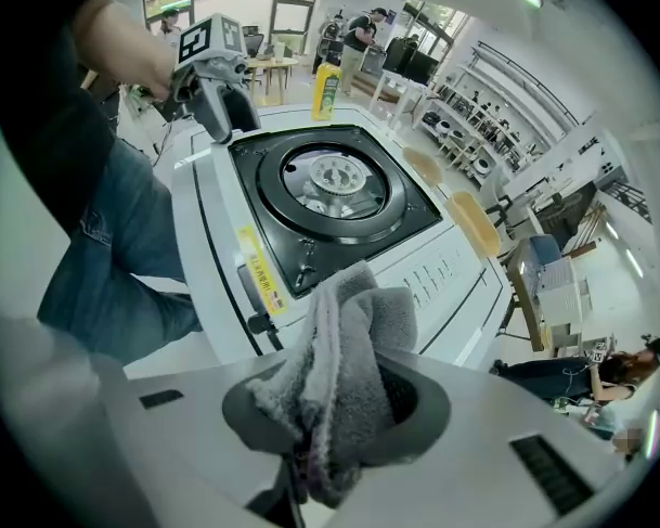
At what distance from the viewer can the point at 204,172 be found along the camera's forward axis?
243 mm

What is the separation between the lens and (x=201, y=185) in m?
0.233

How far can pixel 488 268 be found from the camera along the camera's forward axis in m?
0.307

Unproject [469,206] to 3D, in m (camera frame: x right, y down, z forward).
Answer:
(0.358, -0.149, 0.328)

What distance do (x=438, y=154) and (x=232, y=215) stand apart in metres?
3.331

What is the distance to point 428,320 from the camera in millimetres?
141

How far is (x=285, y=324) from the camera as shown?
0.127 m

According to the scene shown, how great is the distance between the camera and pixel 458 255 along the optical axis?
17.4cm

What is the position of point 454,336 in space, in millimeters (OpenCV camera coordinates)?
(221, 130, 233)

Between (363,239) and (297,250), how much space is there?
0.064 metres

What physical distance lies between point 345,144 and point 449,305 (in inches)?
9.89

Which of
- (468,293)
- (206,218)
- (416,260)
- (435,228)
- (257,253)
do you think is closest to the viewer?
(257,253)

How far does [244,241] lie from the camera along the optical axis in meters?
0.136

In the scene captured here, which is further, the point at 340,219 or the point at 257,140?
the point at 257,140

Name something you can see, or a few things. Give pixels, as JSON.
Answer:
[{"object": "grey cloth", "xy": [340, 357]}]

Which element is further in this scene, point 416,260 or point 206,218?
point 206,218

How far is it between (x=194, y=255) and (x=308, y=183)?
19.2cm

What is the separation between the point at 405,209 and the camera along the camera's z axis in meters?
0.185
